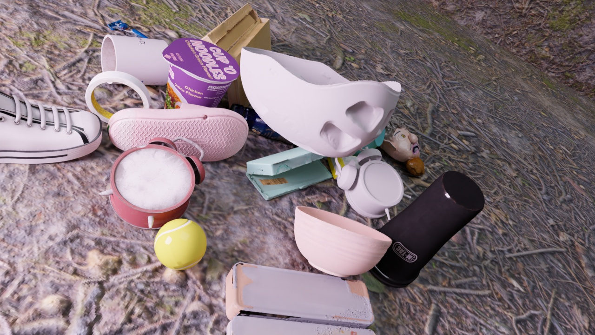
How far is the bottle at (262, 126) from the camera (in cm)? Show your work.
Opposite edges: (230, 107), (291, 143)
True size across the view: about 13.8 cm
Size in the image = sqrt((291 - 230)^2 + (143 - 107)^2) = 71 px
Focal length: about 430 px
Distance from the camera = focal length * true size / size in the image = 430 * 13.8 / 71 = 83.6 cm
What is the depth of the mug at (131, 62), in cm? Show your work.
Opposite edges: (101, 65), (169, 65)
True size across the view: about 12.4 cm
Size in the image = 169 - 101 = 68 px
Distance from the camera = focal length * true size / size in the image = 430 * 12.4 / 68 = 78.4 cm
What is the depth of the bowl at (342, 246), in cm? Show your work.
Opposite edges: (294, 211), (389, 246)
True size across the view: about 15.4 cm
Size in the image = sqrt((389 - 294)^2 + (246 - 211)^2) = 101 px
Distance from the camera = focal length * true size / size in the image = 430 * 15.4 / 101 = 65.6 cm
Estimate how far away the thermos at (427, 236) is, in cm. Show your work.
Opposite edges: (470, 178), (375, 277)
True size across the view: about 21.8 cm
Size in the image = sqrt((470 - 375)^2 + (277 - 178)^2) = 137 px
Distance from the camera = focal length * true size / size in the image = 430 * 21.8 / 137 = 68.4 cm
